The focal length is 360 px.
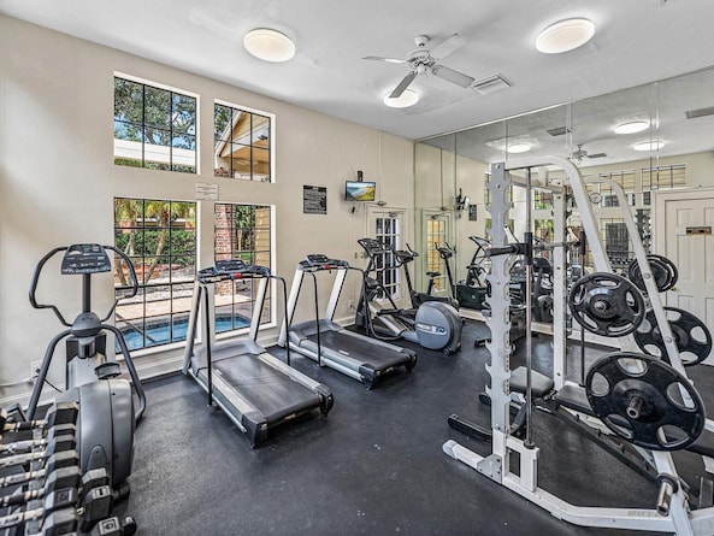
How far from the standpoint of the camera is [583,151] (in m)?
5.38

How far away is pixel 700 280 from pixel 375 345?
402 cm

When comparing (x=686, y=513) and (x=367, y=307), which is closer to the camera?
(x=686, y=513)

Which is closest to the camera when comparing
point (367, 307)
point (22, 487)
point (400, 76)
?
point (22, 487)

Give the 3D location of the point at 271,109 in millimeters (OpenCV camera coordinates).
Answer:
(-1218, -2277, 5226)

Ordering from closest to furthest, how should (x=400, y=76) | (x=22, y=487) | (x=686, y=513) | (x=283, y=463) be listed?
(x=22, y=487), (x=686, y=513), (x=283, y=463), (x=400, y=76)

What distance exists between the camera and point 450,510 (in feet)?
6.94

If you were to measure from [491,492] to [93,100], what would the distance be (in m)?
4.95

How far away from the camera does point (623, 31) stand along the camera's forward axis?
3419 millimetres

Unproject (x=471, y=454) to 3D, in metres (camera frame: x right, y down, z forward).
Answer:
(0.81, 1.32, 2.54)

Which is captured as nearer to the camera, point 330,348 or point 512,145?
point 330,348

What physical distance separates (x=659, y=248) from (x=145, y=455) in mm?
5945

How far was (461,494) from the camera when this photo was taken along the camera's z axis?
2237 millimetres

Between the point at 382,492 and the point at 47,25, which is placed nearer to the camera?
the point at 382,492

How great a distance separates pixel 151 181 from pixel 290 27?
2.25 m

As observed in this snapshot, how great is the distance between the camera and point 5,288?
336 centimetres

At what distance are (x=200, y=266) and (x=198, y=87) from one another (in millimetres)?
2208

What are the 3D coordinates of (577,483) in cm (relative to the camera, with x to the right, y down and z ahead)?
(144, 140, 232)

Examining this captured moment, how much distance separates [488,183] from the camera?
2.42 metres

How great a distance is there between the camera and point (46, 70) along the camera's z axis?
11.6 ft

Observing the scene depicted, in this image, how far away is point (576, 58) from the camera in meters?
3.95

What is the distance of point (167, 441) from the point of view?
2907 mm

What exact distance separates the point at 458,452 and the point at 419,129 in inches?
224
